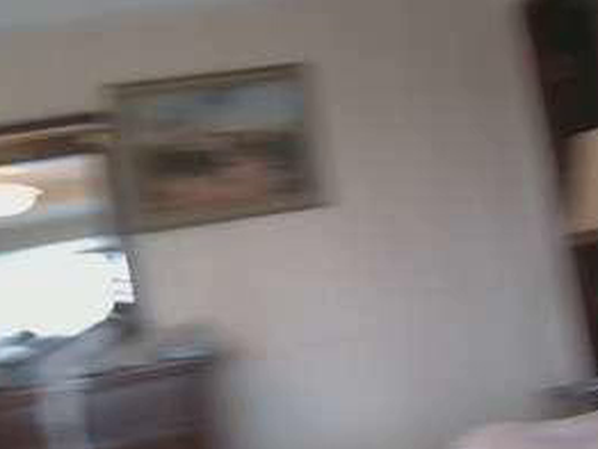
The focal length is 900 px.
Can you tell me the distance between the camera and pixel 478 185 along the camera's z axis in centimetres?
384.0

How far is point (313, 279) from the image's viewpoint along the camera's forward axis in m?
3.757

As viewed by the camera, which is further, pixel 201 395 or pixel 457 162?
pixel 457 162

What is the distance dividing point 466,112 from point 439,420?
52.63 inches

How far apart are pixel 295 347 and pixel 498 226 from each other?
1.016 metres

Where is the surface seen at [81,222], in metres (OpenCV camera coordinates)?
(-0.838, -0.002, 3.695)

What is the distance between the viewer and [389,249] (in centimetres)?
378.7

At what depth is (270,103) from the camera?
3.825m

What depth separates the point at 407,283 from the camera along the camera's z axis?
3775 mm

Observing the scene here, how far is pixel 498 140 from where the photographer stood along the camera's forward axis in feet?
12.695

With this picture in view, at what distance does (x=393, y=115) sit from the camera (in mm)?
3855

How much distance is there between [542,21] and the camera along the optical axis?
3.719 meters

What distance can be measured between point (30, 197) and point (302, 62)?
1.210 metres

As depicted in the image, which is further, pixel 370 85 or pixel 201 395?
pixel 370 85

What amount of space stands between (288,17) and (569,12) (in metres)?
1.168

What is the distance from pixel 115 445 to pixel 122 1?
1.797m

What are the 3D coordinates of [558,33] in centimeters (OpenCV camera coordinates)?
(109.1, -81.0, 370.9)

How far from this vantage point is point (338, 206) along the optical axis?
3.796 m

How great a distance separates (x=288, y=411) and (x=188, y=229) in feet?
2.787

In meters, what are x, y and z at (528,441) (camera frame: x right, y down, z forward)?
(0.394, 0.373, 1.481)
